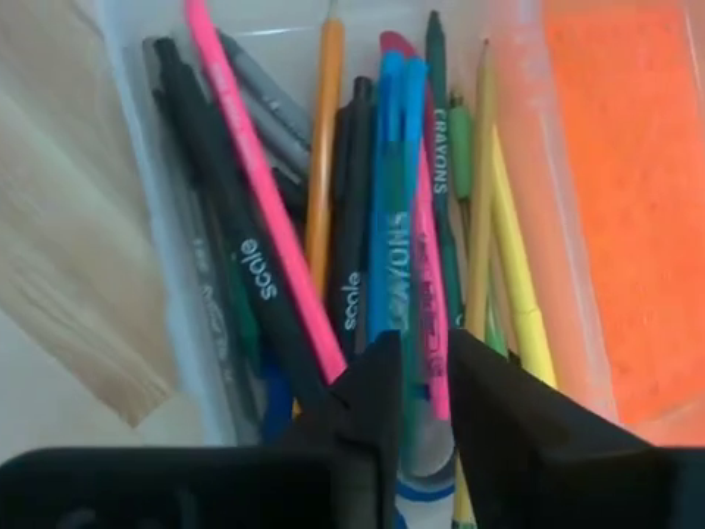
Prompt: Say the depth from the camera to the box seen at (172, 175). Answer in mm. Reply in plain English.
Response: 146 mm or so.

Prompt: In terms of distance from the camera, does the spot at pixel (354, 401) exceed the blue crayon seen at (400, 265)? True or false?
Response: False.

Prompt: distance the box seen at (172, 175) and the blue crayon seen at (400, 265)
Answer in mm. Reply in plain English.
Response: Close to 75 mm.

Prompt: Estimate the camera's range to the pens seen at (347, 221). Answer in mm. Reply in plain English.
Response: I'd estimate 158 mm.

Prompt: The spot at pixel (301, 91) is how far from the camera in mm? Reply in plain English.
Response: It's roughly 171 mm from the lens.

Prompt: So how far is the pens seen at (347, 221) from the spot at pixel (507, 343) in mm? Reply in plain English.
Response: The distance is about 76 mm.

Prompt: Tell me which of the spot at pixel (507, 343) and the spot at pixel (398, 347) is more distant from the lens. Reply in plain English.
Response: The spot at pixel (507, 343) is further.

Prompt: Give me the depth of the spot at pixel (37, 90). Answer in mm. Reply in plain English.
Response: 151 mm or so.

